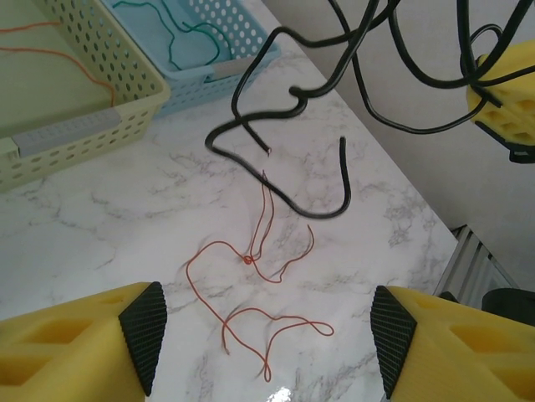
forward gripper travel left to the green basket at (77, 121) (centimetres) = 18.0
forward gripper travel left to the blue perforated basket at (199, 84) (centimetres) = 33.1
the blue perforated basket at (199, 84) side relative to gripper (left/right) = left
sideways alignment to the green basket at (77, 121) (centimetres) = 15.3 to the left
